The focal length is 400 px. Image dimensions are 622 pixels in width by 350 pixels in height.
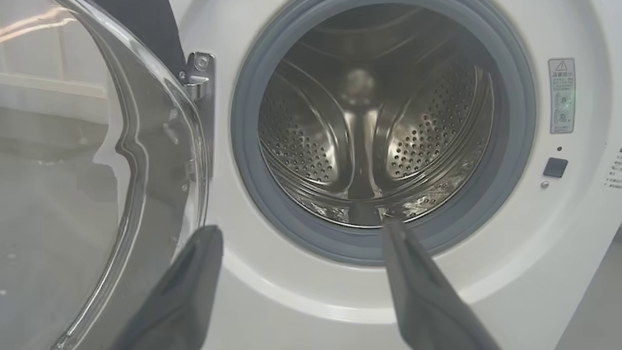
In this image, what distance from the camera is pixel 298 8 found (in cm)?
40.2

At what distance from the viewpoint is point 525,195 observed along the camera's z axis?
1.539ft

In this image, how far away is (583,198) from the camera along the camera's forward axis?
1.470ft

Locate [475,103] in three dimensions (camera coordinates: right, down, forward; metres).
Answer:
(0.177, -0.076, 0.436)

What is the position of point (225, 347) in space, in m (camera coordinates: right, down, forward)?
(-0.115, 0.236, 0.547)

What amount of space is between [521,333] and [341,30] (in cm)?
44.6

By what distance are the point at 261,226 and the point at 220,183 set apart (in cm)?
7.3

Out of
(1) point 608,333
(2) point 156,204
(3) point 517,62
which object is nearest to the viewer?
(2) point 156,204

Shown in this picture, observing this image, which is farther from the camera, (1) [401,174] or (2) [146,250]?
(1) [401,174]

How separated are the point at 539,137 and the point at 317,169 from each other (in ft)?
0.814

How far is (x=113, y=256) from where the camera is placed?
1.087 feet

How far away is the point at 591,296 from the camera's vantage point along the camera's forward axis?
3.340ft

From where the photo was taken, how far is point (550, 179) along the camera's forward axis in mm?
460

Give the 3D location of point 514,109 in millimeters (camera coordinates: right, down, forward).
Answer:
(217, -69, 430)

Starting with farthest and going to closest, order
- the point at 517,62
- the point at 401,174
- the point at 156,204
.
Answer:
1. the point at 401,174
2. the point at 517,62
3. the point at 156,204

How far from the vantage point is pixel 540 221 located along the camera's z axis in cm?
47.9

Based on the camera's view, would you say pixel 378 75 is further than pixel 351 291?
No

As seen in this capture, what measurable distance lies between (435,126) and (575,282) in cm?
26.8

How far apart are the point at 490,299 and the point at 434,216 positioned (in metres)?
0.130

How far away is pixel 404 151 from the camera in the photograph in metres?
0.477

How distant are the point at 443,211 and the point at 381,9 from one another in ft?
0.798

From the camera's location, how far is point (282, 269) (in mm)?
516
